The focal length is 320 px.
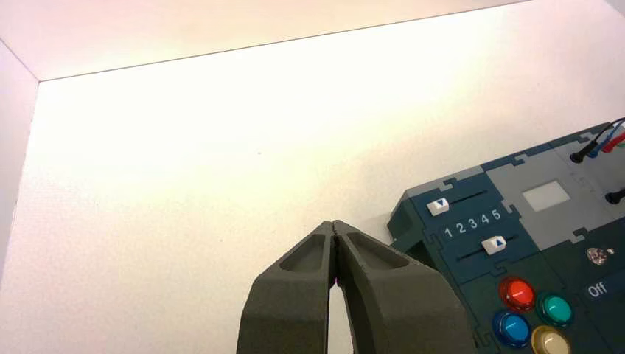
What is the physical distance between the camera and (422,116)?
51.1cm

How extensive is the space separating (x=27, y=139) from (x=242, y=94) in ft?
1.09

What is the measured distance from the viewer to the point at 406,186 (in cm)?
45.1

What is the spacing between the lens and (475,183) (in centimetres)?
35.6

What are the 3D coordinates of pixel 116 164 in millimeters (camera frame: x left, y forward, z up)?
(285, 464, 20)

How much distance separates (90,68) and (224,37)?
0.23 meters

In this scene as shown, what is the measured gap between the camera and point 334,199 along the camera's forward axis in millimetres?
440

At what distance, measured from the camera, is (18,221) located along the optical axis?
42.1cm

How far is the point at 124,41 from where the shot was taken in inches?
20.33

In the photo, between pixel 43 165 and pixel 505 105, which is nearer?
pixel 43 165

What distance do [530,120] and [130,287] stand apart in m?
0.63

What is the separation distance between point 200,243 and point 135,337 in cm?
12.3

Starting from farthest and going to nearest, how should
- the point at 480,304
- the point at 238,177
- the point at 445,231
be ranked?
the point at 238,177
the point at 445,231
the point at 480,304

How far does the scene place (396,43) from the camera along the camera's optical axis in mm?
592

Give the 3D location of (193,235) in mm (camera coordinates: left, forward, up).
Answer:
(153, 414, -76)

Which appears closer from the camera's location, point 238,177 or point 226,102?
point 238,177

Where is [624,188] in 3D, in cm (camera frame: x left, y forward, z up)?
(-35.1, 35.5, -1.2)

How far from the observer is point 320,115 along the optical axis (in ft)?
1.67

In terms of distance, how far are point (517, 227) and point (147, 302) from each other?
42.2 cm

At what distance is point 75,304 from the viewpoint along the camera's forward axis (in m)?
0.37

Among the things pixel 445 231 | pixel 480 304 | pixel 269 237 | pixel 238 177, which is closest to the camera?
pixel 480 304

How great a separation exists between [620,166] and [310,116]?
1.302 feet

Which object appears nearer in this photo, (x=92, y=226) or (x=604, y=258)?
(x=604, y=258)
